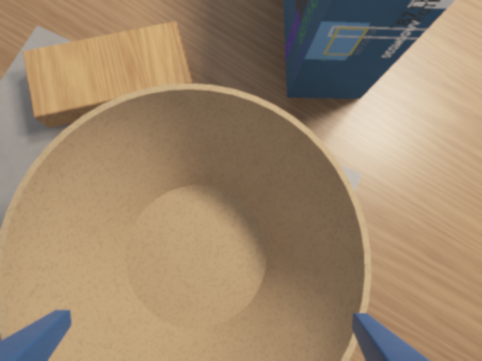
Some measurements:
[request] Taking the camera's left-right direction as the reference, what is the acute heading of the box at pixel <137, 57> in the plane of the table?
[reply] 15 degrees
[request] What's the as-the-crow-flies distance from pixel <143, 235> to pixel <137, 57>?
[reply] 0.14 m
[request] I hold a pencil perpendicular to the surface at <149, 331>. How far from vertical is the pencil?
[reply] 51 degrees
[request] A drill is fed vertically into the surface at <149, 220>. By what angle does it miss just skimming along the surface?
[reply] 90 degrees
